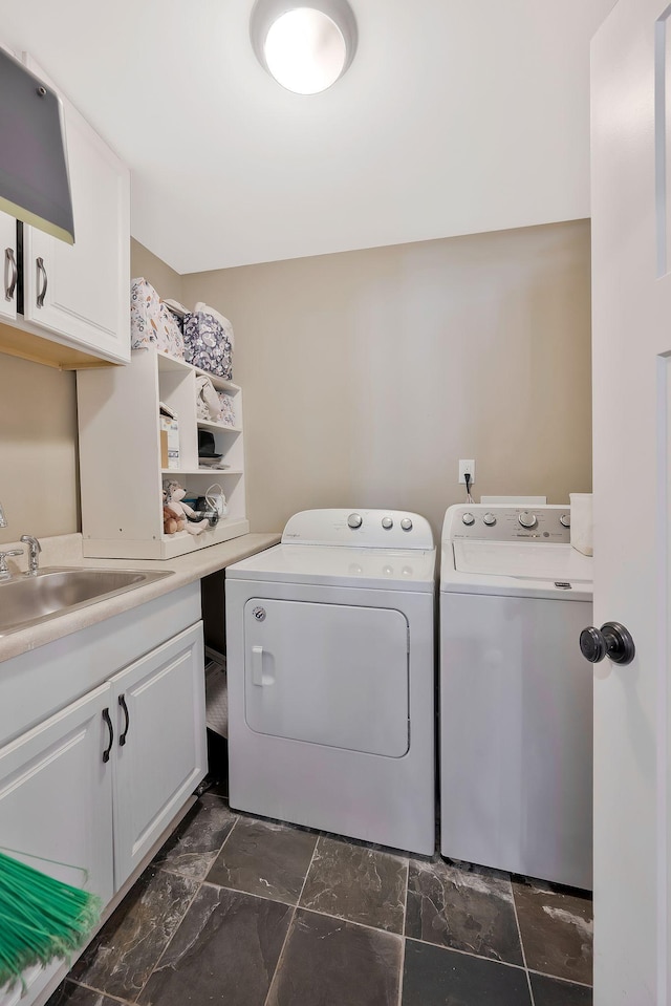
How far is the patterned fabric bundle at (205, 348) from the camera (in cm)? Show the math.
Endpoints: (207, 308), (208, 373)
Actual span ≈ 32.0 cm
Apparent span = √((208 - 207)² + (373 - 308)²) = 65 px
Focal length ≈ 420 px
Depth = focal length · actual span / apparent span = 420 · 32.0 / 65 = 206.8 cm
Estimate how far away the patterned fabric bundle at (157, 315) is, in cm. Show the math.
Endpoints: (142, 278), (142, 349)
Actual span ≈ 28.3 cm
Apparent span = 349 - 278 = 71 px
Depth = focal length · actual span / apparent span = 420 · 28.3 / 71 = 167.4 cm
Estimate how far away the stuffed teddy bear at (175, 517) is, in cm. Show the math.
Endpoints: (171, 503), (171, 534)
Actual span ≈ 12.7 cm
Apparent span = 534 - 503 = 31 px
Depth = focal length · actual span / apparent span = 420 · 12.7 / 31 = 172.1 cm
